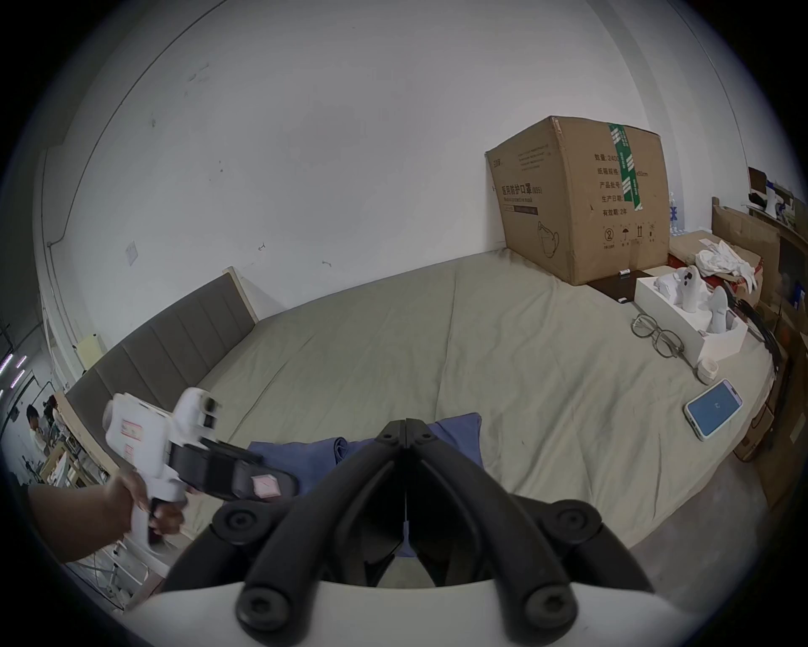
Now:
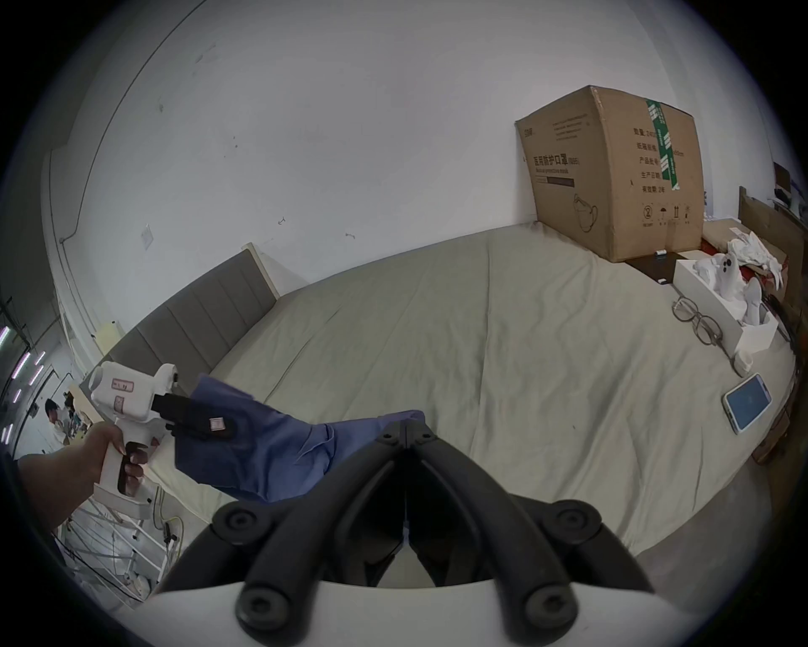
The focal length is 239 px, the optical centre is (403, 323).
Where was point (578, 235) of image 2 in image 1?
[542, 261]
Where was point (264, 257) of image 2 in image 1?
[244, 282]
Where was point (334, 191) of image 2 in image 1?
[312, 220]
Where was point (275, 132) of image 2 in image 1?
[259, 159]
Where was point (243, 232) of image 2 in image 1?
[223, 256]
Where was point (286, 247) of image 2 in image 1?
[266, 272]
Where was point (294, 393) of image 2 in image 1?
[269, 414]
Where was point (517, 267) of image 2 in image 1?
[481, 294]
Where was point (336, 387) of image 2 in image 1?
[307, 408]
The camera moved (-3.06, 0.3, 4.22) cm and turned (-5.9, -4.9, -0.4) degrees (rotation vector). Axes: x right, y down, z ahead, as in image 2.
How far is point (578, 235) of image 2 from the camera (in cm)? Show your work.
Same point in image 1: (542, 261)
Lens distortion: too large to triangulate
Depth ~ 64.9 cm
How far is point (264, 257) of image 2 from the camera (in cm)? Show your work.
Same point in image 1: (244, 282)
Lens distortion: too large to triangulate
Depth ~ 122.6 cm
